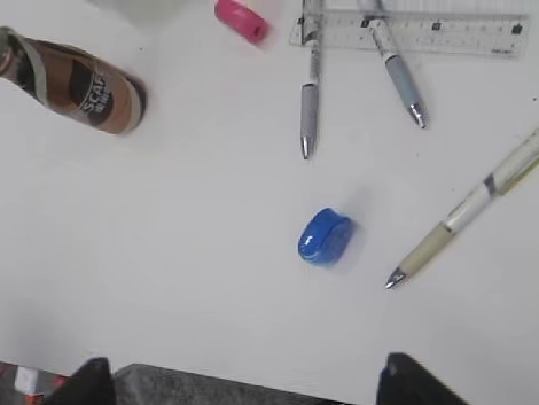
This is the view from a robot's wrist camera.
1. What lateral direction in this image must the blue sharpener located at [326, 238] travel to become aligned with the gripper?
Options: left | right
left
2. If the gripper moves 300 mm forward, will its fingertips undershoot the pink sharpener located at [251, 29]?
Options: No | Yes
Yes
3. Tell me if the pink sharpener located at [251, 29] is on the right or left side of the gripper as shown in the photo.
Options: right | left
right
